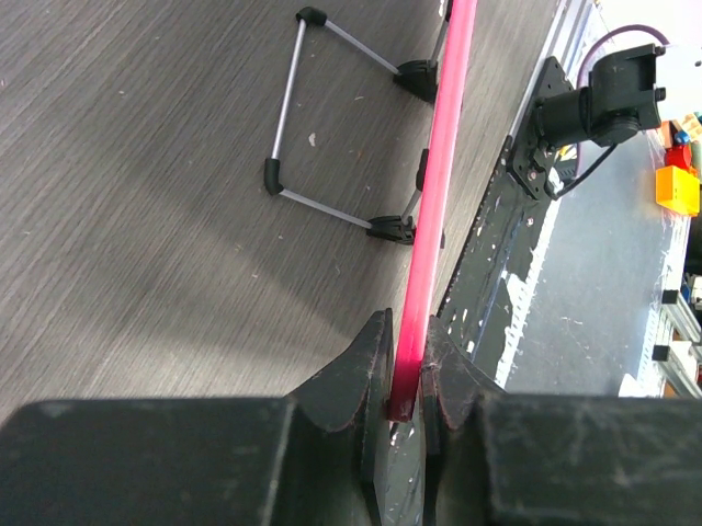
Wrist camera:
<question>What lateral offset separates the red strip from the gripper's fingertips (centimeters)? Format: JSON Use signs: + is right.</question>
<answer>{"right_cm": 0.4}</answer>
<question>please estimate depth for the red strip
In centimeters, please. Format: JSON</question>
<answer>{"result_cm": 10.7}</answer>
